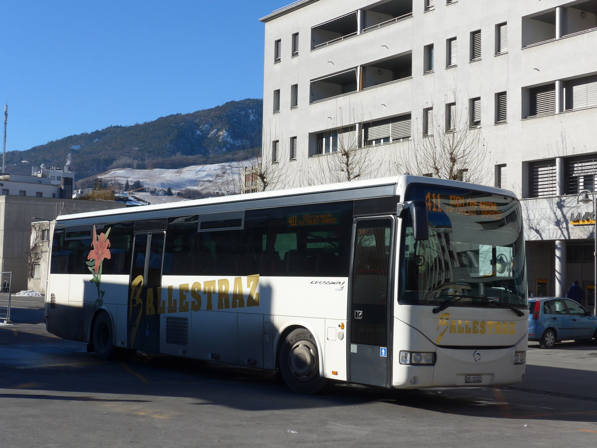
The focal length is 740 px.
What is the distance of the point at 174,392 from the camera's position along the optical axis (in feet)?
37.0

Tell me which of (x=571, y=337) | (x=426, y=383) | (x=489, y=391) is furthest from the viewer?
(x=571, y=337)

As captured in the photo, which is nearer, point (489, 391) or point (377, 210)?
point (377, 210)

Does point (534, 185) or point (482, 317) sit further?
point (534, 185)

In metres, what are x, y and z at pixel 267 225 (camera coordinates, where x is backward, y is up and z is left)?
(-12.16, -0.03, 0.50)

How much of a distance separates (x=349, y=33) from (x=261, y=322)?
34.7 meters

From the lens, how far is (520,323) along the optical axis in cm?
1048

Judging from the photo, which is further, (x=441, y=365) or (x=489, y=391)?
(x=489, y=391)

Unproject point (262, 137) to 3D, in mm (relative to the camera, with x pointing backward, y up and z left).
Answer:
(-46344, 5421, 2221)

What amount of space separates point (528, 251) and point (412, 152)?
24.7ft

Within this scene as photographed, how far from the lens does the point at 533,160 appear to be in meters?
31.9

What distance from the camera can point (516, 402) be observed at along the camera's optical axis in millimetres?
11062

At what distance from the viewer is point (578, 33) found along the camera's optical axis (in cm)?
3016

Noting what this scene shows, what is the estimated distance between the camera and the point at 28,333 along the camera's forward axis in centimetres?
2262

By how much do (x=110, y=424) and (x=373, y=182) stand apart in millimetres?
4783

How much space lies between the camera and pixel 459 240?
10.0 metres

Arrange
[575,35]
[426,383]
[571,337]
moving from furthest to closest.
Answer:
[575,35], [571,337], [426,383]

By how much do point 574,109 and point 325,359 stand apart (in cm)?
2343

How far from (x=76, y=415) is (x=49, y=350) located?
30.6 feet

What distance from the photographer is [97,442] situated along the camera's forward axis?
294 inches

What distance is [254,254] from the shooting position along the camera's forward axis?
1230 cm

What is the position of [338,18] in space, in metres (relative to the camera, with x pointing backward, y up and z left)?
(-41.84, 11.57, -2.23)

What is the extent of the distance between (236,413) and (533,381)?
6.74m
